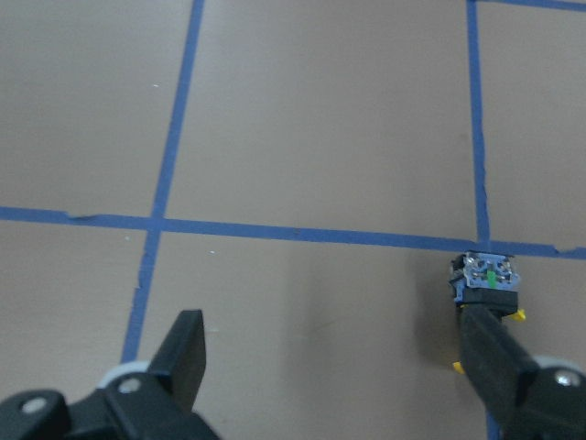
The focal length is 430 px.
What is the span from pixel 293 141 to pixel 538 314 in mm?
219

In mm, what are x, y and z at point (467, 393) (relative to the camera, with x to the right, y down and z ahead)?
(111, 116, 284)

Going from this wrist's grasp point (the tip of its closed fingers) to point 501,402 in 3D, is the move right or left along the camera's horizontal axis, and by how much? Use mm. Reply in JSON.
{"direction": "right", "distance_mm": 42}

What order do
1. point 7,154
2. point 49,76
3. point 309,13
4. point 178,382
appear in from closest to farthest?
point 178,382, point 7,154, point 49,76, point 309,13

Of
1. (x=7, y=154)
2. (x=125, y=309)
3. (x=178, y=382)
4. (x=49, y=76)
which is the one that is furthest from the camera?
(x=49, y=76)

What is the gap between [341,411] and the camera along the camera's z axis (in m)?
0.276

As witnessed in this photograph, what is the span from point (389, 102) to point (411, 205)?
0.295ft

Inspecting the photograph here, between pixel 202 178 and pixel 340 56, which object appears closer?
pixel 202 178

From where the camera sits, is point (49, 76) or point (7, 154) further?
point (49, 76)

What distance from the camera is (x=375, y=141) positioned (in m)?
0.337

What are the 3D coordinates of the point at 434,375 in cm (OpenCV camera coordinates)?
(9.0, 10.5, 28.6)

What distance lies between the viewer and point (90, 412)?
98 mm

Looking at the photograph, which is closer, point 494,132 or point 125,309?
point 125,309

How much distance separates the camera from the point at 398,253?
0.311m

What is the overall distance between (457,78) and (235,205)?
21.4 cm

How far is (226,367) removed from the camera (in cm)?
28.0

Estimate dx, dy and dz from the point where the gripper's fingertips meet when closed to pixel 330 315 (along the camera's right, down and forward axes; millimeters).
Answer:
(9, 28, 135)

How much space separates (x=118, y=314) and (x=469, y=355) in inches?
9.12

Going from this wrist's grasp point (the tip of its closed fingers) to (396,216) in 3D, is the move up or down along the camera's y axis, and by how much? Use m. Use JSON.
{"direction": "up", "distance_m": 0.040}

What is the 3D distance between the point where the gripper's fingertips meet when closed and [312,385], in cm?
14.0

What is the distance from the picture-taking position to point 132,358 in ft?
0.914

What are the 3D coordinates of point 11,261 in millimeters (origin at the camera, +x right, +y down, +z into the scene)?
(-199, 30, 294)

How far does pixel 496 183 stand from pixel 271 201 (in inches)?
6.88

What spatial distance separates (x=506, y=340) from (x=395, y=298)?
18.1cm

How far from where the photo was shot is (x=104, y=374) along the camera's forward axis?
0.902 ft

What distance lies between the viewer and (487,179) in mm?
333

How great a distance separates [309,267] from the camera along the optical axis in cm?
30.4
